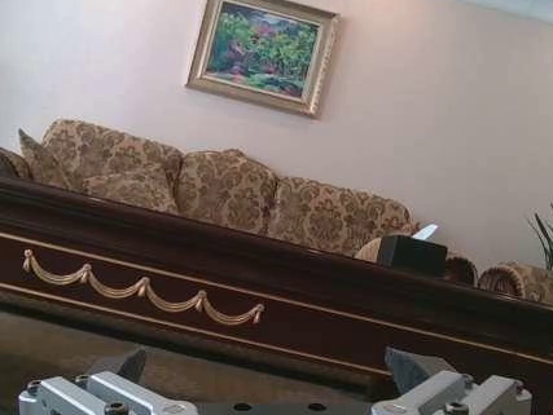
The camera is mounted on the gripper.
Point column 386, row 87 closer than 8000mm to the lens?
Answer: yes
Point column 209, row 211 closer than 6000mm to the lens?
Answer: yes
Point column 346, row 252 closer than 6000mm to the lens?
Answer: yes
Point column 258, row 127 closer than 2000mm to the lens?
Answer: no
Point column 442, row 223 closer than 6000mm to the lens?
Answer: yes
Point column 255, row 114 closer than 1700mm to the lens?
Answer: no
